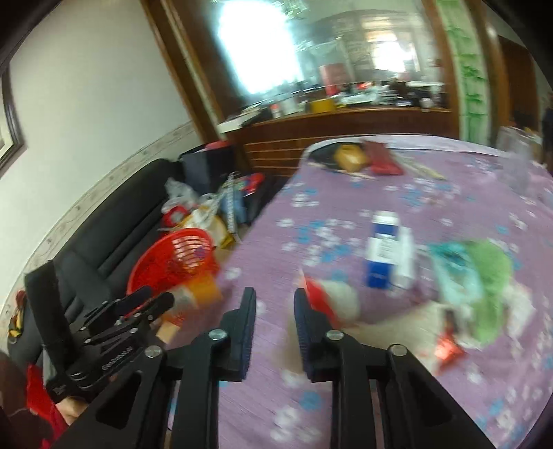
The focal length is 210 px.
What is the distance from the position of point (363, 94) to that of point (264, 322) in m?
0.91

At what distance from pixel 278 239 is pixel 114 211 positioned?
3.503 feet

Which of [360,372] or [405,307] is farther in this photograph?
[405,307]

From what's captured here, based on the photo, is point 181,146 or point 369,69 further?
point 181,146

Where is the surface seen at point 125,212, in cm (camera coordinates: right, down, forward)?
(-83.1, -14.3, 98.1)

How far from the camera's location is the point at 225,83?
3.459 feet

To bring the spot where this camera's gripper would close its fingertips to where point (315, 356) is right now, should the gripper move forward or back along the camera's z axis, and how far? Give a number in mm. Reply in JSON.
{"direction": "back", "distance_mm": 58}

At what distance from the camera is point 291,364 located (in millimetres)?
209

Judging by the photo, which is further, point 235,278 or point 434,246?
point 235,278

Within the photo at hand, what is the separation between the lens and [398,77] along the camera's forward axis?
1.923ft

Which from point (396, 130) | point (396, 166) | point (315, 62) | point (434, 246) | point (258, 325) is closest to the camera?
point (434, 246)

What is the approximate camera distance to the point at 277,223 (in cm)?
40.7

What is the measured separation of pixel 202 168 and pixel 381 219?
3.465 feet

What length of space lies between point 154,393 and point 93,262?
1.20m

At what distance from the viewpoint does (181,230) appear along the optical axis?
1.438 feet

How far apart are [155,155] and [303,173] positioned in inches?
49.66

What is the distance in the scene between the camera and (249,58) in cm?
90.1

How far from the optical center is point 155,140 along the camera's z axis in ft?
4.08

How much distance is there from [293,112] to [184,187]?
2.261ft

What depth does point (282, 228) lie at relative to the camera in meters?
0.39

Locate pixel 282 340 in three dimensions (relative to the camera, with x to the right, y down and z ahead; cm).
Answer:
(1.2, 12.4, 23.6)

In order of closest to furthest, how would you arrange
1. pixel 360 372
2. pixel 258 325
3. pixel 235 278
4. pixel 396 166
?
1. pixel 360 372
2. pixel 258 325
3. pixel 235 278
4. pixel 396 166

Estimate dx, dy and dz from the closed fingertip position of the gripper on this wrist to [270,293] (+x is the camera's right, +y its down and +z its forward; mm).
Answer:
(-5, 42, 166)

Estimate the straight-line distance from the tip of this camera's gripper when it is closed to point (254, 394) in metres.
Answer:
0.15

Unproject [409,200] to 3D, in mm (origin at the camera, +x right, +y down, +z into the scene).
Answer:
(260, -71, 338)

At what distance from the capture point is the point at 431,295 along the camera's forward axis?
197 mm

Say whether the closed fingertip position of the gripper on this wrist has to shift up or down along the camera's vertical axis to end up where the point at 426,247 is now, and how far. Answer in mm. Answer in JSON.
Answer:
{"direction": "up", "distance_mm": 23}
